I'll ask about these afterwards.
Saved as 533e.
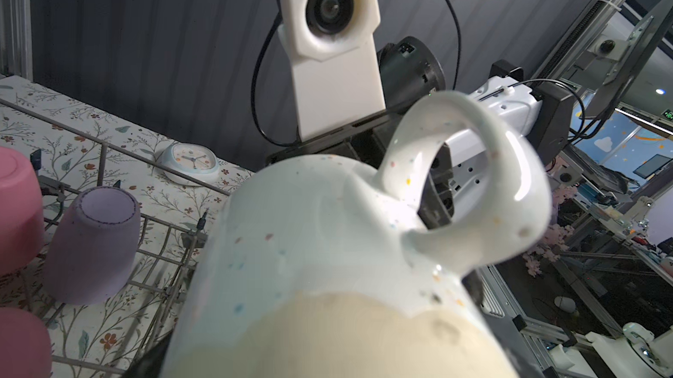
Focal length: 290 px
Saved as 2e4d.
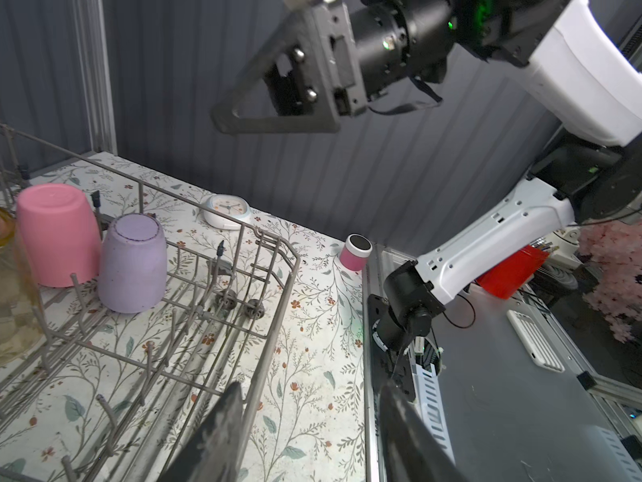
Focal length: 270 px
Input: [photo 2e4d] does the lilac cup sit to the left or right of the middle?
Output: left
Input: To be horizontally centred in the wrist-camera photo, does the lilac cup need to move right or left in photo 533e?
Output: right
